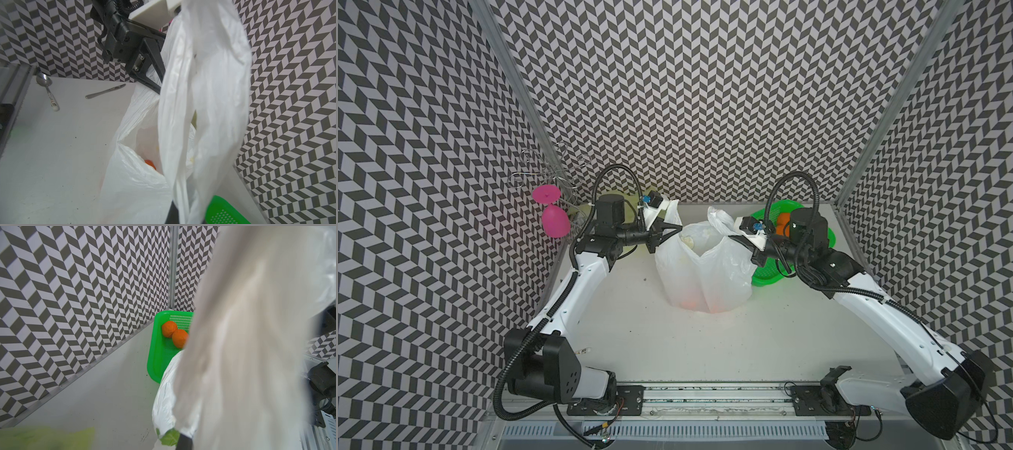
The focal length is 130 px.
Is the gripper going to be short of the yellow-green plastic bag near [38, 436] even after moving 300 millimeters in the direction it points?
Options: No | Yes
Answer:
No
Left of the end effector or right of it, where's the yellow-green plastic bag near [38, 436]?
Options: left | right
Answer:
left
